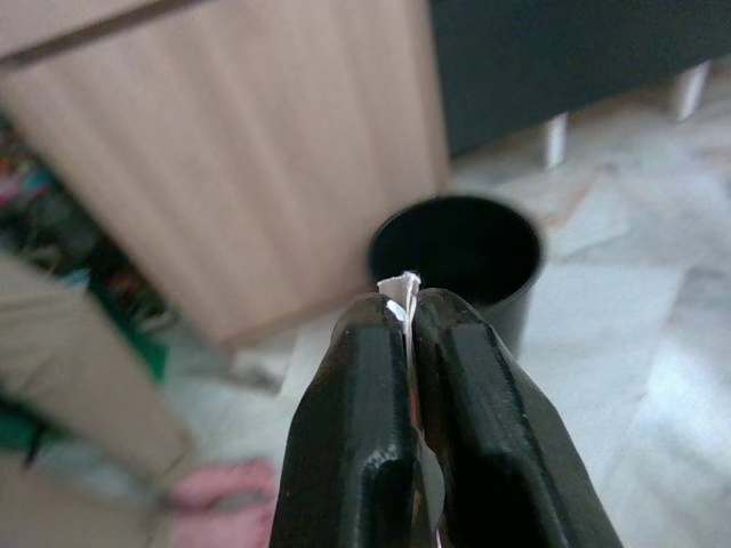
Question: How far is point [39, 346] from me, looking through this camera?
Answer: 52.4 cm

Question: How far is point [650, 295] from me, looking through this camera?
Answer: 94.0 cm

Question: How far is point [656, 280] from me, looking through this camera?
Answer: 95.9 cm

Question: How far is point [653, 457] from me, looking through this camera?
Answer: 74.5 cm

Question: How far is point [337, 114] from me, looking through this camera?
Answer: 73.1 cm

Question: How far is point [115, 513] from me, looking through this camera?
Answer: 71.3 cm

